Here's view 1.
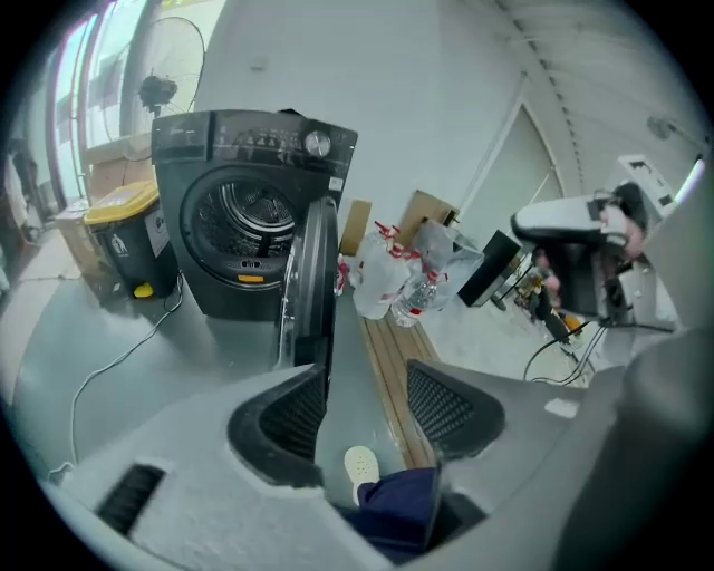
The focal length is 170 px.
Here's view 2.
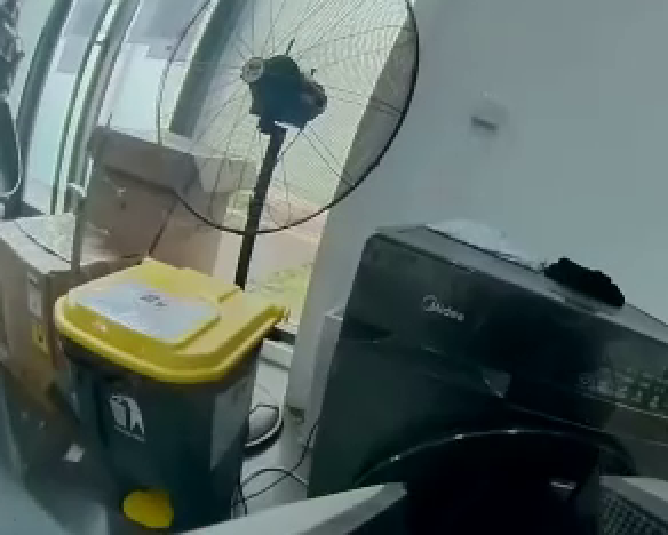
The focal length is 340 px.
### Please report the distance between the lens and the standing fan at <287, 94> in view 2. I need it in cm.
Roughly 98.1 centimeters.

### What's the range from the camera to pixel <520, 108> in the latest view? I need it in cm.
It's about 97.3 centimeters away.

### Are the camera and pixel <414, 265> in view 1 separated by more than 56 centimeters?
Yes.

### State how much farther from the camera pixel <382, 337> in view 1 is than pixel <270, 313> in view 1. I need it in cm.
By about 33.1 centimeters.

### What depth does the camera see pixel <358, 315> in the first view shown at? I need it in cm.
I'd say 116.8 centimeters.

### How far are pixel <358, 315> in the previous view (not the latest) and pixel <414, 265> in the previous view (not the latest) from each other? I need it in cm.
They're about 59.4 centimeters apart.

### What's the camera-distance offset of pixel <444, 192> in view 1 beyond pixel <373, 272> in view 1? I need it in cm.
by 38.2 centimeters

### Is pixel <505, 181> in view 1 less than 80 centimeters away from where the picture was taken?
No.

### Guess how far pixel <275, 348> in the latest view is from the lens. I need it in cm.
Looks like 172.4 centimeters.

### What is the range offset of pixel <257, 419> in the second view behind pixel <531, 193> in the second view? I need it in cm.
Something like 28.2 centimeters.

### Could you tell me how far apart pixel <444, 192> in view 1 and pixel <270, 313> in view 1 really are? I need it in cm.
About 173.2 centimeters, straight-line.

